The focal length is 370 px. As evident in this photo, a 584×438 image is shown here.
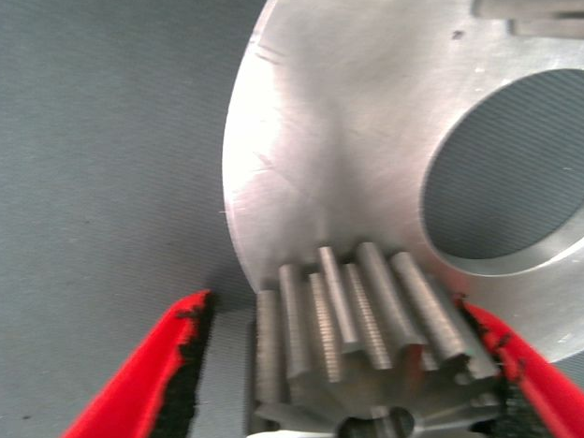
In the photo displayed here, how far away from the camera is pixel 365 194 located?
0.272 ft

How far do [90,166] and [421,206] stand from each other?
0.074m

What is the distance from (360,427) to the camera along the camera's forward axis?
7.2 cm

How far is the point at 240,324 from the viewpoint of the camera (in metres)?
0.100

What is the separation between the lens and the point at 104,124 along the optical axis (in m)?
0.073

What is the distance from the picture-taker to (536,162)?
0.084 metres

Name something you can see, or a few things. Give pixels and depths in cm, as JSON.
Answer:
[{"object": "plate", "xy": [336, 134], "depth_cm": 7.5}, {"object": "larger gear", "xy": [366, 340], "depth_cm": 6.7}]

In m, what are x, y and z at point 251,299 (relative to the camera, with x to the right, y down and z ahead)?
(-0.011, 0.021, 0.096)

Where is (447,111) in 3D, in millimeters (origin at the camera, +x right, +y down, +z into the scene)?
(33, -23, 77)

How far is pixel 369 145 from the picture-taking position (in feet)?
0.255

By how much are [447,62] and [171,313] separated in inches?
3.13

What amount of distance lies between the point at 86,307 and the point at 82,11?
68 mm

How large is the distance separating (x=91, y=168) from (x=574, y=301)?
132mm

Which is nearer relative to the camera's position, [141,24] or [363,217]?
[141,24]

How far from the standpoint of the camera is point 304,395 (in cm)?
6.6

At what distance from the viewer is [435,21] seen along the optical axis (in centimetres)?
6.8
